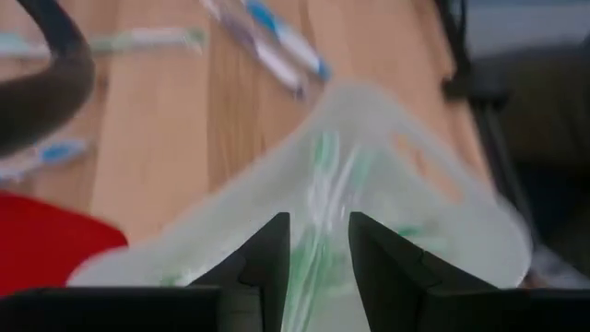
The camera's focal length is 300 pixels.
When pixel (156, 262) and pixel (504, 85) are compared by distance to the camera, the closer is pixel (156, 262).
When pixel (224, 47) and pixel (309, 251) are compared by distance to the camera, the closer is pixel (309, 251).
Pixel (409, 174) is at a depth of 249 millimetres.
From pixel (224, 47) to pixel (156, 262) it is 199 millimetres.
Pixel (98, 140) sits 247 millimetres from the camera.
